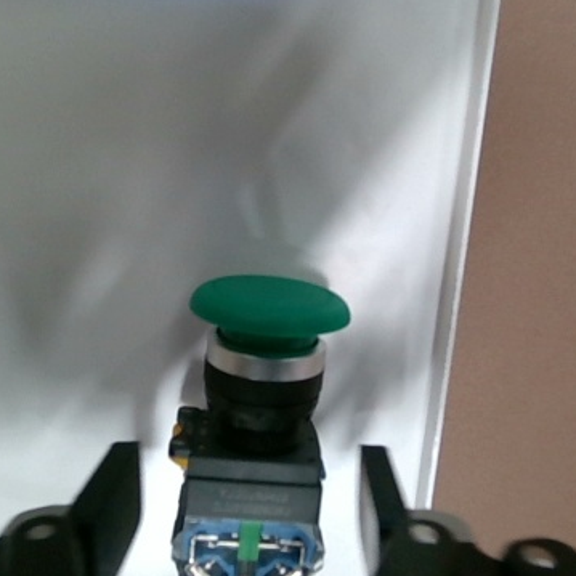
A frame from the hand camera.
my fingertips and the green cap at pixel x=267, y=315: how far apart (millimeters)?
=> 44 millimeters
